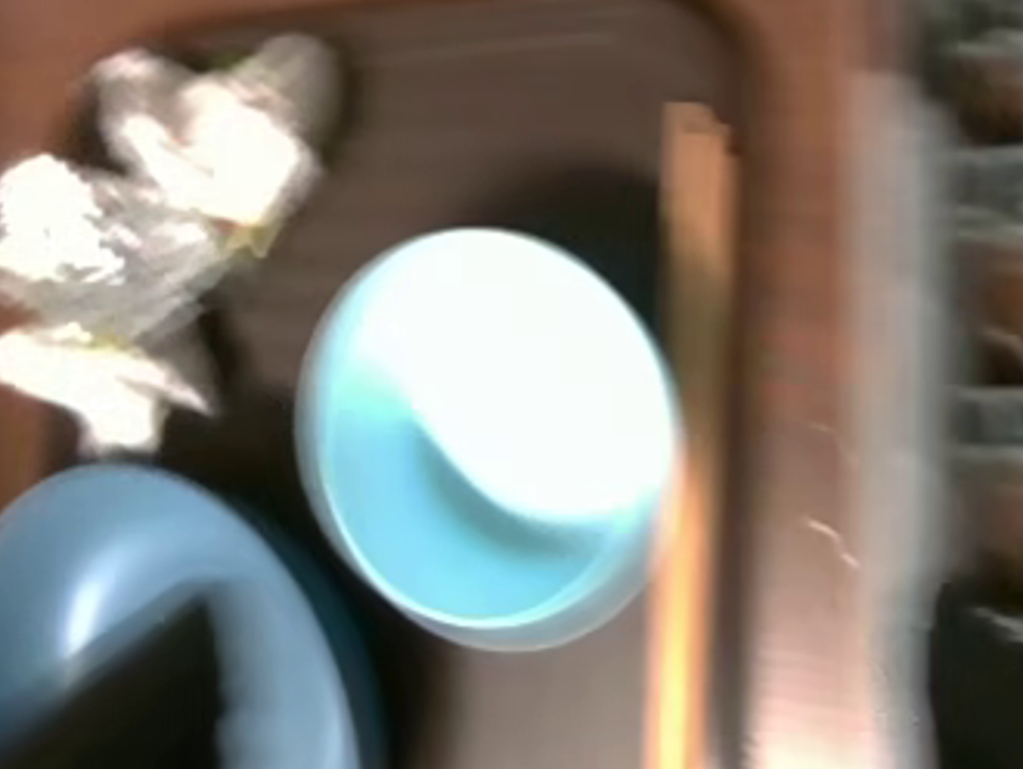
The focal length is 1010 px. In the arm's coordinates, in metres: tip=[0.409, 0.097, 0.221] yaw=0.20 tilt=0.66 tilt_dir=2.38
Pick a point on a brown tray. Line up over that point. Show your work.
Brown tray: pixel (509, 85)
Where the gripper would land: (867, 480)
Gap right in the image ≈ -0.120 m
Gap up in the image ≈ 0.134 m
Image right, in the arm's axes = (cos(yaw), sin(yaw)) = (cos(0.20), sin(0.20)) = (0.980, 0.199)
Image up, in the arm's axes = (-sin(yaw), cos(yaw)) = (-0.199, 0.980)
Move = gap right × image right + gap up × image up = -0.120 × (0.980, 0.199) + 0.134 × (-0.199, 0.980) = (-0.144, 0.107) m
Target = tip + move = (0.409, 0.097) + (-0.144, 0.107) = (0.265, 0.204) m
Distance to move = √((-0.144)² + 0.107²) = 0.179 m
Lined up before the move (within 0.02 m)? 0.179 ≥ 0.02, so no
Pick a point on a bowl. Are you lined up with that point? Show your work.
Bowl: pixel (488, 404)
Where the gripper would land: (867, 480)
Gap right in the image ≈ -0.122 m
Gap up in the image ≈ 0.022 m
Image right, in the arm's axes = (cos(yaw), sin(yaw)) = (cos(0.20), sin(0.20)) = (0.980, 0.199)
Image up, in the arm's axes = (-sin(yaw), cos(yaw)) = (-0.199, 0.980)
Move = gap right × image right + gap up × image up = -0.122 × (0.980, 0.199) + 0.022 × (-0.199, 0.980) = (-0.124, -0.003) m
Target = tip + move = (0.409, 0.097) + (-0.124, -0.003) = (0.285, 0.094) m
Distance to move = √((-0.124)² + (-0.003)²) = 0.124 m
Lined up (within 0.02 m)? 0.124 ≥ 0.02, so no
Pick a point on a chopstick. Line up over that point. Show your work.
Chopstick: pixel (702, 193)
Where the gripper would land: (867, 480)
Gap right in the image ≈ -0.048 m
Gap up in the image ≈ 0.089 m
Image right, in the arm's axes = (cos(yaw), sin(yaw)) = (cos(0.20), sin(0.20)) = (0.980, 0.199)
Image up, in the arm's axes = (-sin(yaw), cos(yaw)) = (-0.199, 0.980)
Move = gap right × image right + gap up × image up = -0.048 × (0.980, 0.199) + 0.089 × (-0.199, 0.980) = (-0.065, 0.078) m
Target = tip + move = (0.409, 0.097) + (-0.065, 0.078) = (0.344, 0.175) m
Distance to move = √((-0.065)² + 0.078²) = 0.102 m
Lined up before the move (within 0.02 m)? 0.102 ≥ 0.02, so no
